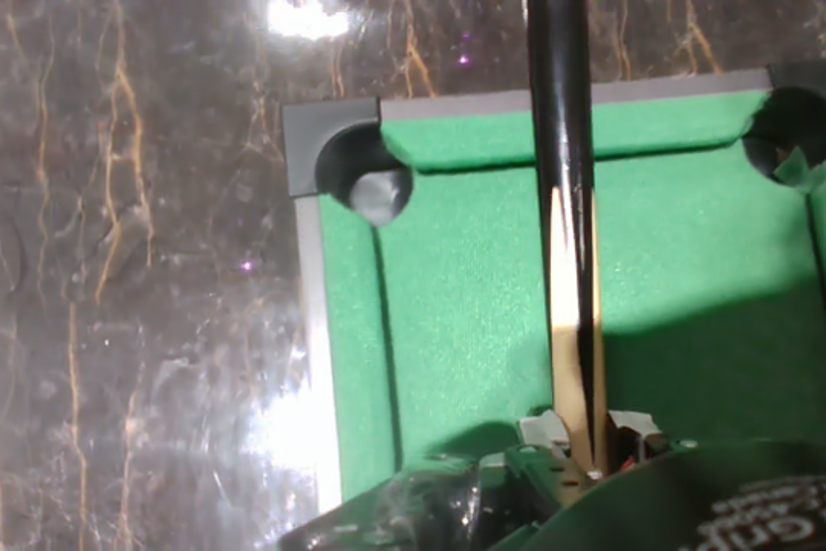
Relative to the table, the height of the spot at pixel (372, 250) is 6.8cm.
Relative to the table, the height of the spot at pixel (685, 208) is 5.5cm.
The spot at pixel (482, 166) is 6.0cm above the table.
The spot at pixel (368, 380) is 7.3cm above the table.
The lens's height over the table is 32.9cm.
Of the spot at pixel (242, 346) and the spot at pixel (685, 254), the spot at pixel (685, 254) is higher.
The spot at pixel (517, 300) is 5.6cm above the table.
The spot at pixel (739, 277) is 5.5cm above the table.
